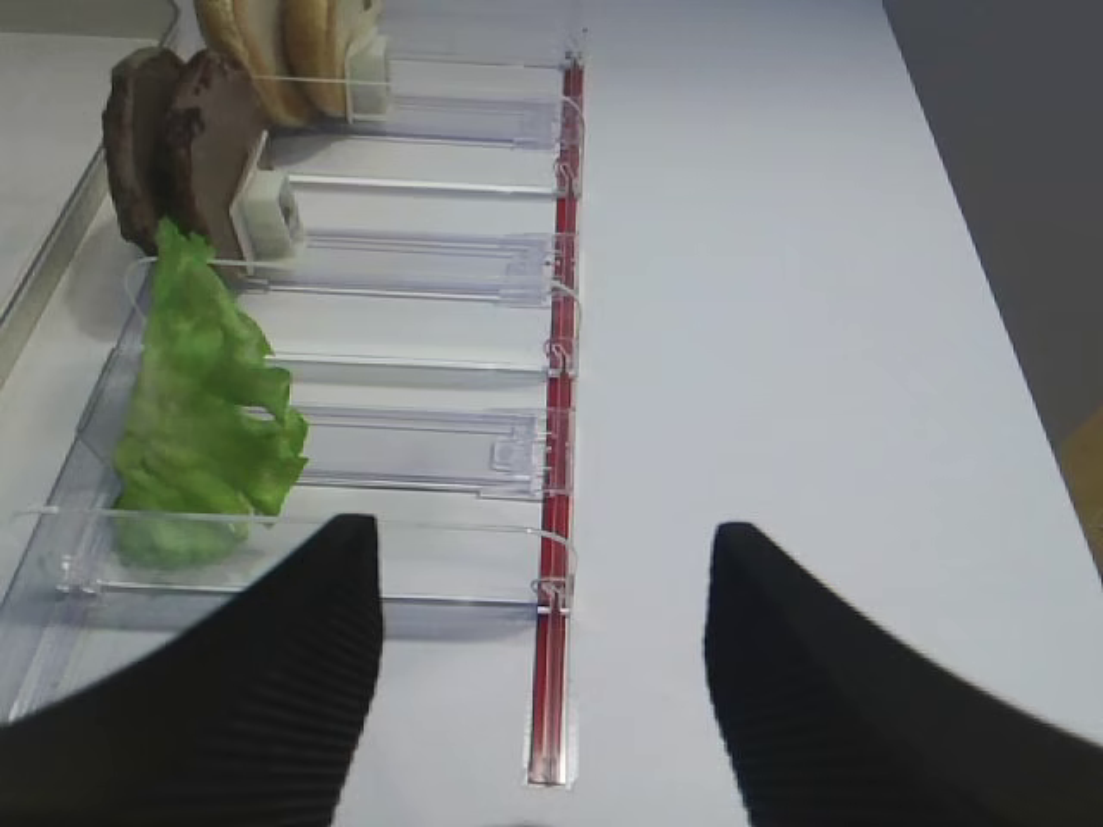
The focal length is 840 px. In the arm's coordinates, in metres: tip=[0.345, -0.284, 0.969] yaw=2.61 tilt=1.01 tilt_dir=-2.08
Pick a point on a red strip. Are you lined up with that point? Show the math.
Red strip: pixel (555, 431)
Where the gripper would land, going straight down: (566, 796)
Gap right in the image ≈ -0.003 m
Gap up in the image ≈ 0.137 m
Image right, in the arm's axes = (cos(yaw), sin(yaw)) = (cos(2.61), sin(2.61)) = (-0.862, 0.507)
Image up, in the arm's axes = (-sin(yaw), cos(yaw)) = (-0.507, -0.862)
Move = gap right × image right + gap up × image up = -0.003 × (-0.862, 0.507) + 0.137 × (-0.507, -0.862) = (-0.067, -0.120) m
Goal = tip + move = (0.345, -0.284) + (-0.067, -0.120) = (0.278, -0.404) m
Distance to move = √((-0.067)² + (-0.120)²) = 0.137 m
Lined up (within 0.02 m)? 0.137 ≥ 0.02, so no
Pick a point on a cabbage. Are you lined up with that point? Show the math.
Cabbage: pixel (199, 414)
Where the gripper would land, going straight down: (566, 796)
Gap right in the image ≈ -0.116 m
Gap up in the image ≈ 0.101 m
Image right, in the arm's axes = (cos(yaw), sin(yaw)) = (cos(2.61), sin(2.61)) = (-0.862, 0.507)
Image up, in the arm's axes = (-sin(yaw), cos(yaw)) = (-0.507, -0.862)
Move = gap right × image right + gap up × image up = -0.116 × (-0.862, 0.507) + 0.101 × (-0.507, -0.862) = (0.049, -0.146) m
Goal = tip + move = (0.345, -0.284) + (0.049, -0.146) = (0.394, -0.430) m
Distance to move = √(0.049² + (-0.146)²) = 0.154 m
Lined up (within 0.02 m)? 0.154 ≥ 0.02, so no
